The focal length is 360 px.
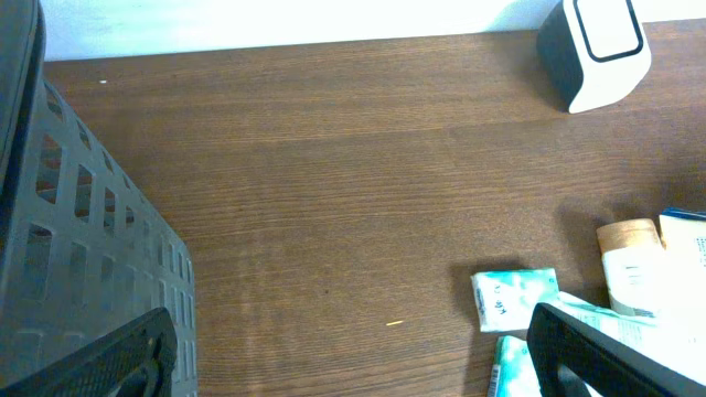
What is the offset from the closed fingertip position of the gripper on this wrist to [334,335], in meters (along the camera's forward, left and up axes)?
(0.248, 0.018, -0.097)

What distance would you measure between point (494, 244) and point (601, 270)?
0.116 metres

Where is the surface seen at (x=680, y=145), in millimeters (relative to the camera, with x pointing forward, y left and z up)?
(440, -405, 68)

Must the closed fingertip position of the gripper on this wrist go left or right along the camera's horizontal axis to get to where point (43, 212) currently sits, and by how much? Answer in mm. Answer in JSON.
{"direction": "left", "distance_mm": 108}

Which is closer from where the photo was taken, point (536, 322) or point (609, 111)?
point (536, 322)

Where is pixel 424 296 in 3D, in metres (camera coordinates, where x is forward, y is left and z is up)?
(0.361, -0.070, -0.097)

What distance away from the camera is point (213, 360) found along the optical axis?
13.05 inches

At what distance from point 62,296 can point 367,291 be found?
266mm

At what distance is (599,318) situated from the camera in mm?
332

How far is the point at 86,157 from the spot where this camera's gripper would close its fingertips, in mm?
150

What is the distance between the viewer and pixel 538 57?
0.485 metres

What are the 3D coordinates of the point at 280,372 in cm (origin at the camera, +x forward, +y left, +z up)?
(33.0, 6.8, -15.9)

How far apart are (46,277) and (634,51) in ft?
1.809

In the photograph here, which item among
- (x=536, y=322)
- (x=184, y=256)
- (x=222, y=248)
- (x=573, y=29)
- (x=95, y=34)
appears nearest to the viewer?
(x=536, y=322)

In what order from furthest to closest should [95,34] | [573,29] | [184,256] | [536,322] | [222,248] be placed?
[95,34] → [573,29] → [222,248] → [184,256] → [536,322]

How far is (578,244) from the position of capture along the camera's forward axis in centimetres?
38.7

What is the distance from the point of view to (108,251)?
0.175 m

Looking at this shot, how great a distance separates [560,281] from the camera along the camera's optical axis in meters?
0.371

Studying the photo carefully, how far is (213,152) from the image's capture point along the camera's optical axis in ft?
1.363

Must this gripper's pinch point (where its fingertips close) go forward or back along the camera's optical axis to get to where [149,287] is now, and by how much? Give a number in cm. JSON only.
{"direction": "forward", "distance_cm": 13.0}

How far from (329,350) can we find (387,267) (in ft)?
0.324

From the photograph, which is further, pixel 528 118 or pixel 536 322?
pixel 528 118

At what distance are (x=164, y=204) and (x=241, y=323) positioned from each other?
15.7cm

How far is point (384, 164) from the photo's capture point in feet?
1.367

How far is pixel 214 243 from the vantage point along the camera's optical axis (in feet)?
1.229

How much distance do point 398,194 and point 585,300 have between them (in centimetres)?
22.0
